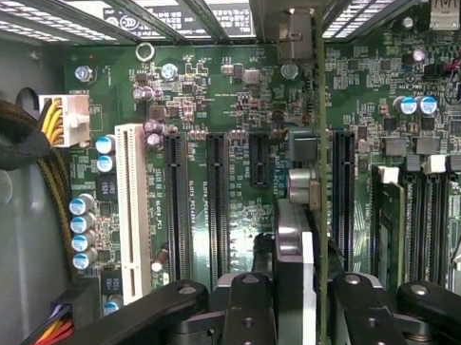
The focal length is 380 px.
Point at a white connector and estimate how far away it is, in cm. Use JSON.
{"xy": [74, 105], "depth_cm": 16.7}
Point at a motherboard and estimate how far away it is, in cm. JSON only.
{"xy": [452, 171], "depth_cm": 16.8}
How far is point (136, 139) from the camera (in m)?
0.171
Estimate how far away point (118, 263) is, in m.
0.188
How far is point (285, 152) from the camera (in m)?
0.184
